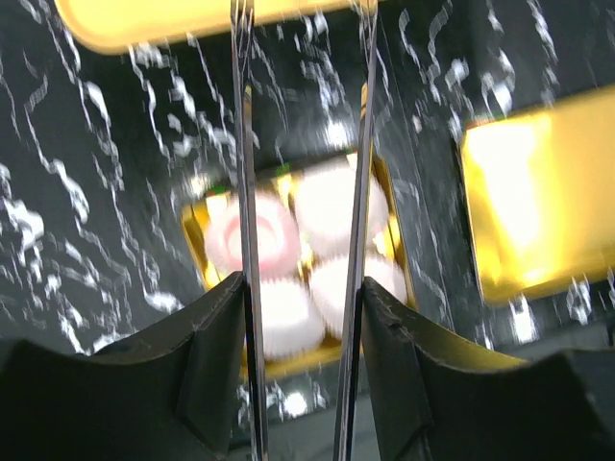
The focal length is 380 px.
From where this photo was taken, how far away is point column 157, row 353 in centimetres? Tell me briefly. Around 6.9 cm.
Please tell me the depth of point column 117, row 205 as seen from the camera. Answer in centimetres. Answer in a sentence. Point column 117, row 205 sits about 33.7 cm away.
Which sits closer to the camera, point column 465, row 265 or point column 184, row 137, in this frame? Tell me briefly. Point column 184, row 137, I think.
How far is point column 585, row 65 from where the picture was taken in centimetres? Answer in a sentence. I'd say 32.8 cm.
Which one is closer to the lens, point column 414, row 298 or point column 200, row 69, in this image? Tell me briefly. Point column 200, row 69, it seems.
